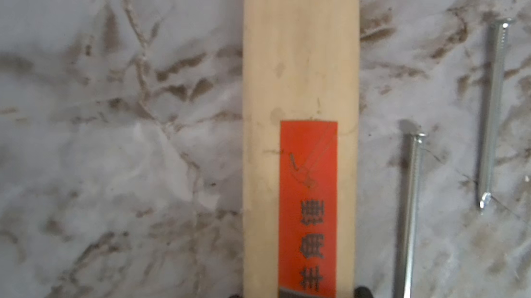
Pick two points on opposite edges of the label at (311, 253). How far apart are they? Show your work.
Physical span ~ 1.3 cm
Edges: (278, 253), (336, 254)
Span in pixels = sqrt((336 - 278)**2 + (254 - 253)**2) = 58 px
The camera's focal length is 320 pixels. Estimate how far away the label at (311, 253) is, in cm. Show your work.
Distance = focal length * physical span / span in pixels = 320 * 1.3 / 58 = 7.2 cm
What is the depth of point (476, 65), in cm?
11.0
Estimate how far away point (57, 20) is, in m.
0.099
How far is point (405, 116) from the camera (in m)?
0.106
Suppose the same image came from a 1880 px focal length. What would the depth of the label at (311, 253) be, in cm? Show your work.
Distance = focal length * physical span / span in pixels = 1880 * 1.3 / 58 = 42.1 cm
